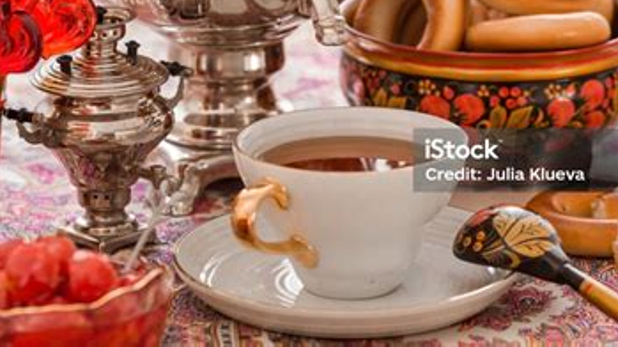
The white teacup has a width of 0.1 metres.
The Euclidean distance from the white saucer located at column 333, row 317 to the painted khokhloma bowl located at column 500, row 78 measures 0.2 metres.
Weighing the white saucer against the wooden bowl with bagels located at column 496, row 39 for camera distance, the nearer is the white saucer.
